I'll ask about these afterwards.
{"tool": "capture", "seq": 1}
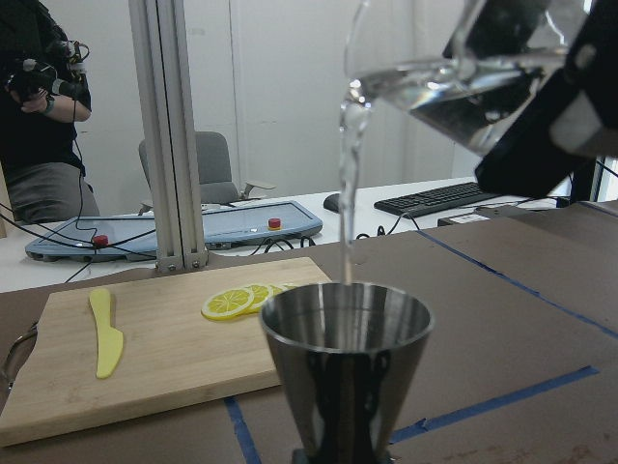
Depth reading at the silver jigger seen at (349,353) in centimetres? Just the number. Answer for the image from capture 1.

14.2

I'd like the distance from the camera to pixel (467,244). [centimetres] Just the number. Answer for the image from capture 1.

73.1

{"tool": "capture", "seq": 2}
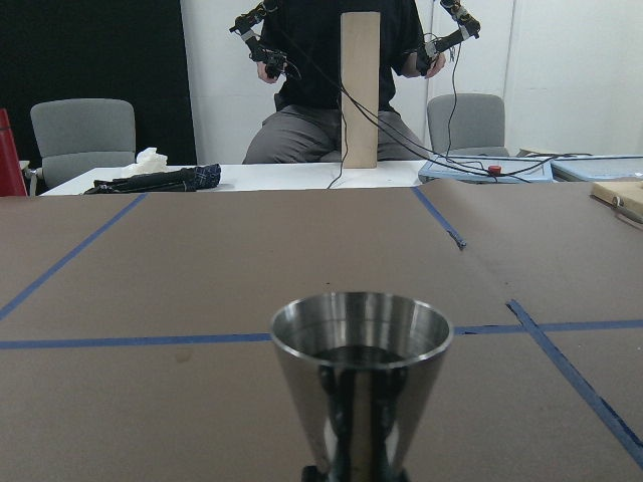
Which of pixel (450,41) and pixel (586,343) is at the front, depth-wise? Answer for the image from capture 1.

pixel (450,41)

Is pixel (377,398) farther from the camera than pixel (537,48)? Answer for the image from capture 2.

no

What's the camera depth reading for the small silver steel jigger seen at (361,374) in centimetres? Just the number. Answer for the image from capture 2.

12.9

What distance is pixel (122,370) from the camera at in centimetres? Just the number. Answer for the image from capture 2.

30.2

